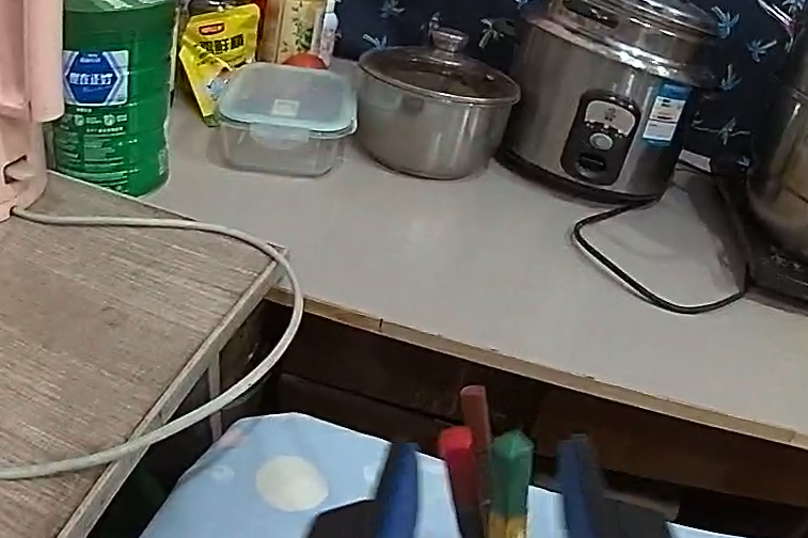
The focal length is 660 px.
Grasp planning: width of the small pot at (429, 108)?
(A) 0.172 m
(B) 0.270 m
(A) 0.172 m
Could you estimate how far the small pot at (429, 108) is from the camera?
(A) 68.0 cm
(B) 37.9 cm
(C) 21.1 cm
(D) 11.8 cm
(A) 68.0 cm
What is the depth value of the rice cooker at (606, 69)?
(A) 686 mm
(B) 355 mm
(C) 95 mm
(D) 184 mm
(A) 686 mm
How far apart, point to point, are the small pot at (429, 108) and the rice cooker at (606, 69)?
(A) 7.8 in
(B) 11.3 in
(A) 7.8 in
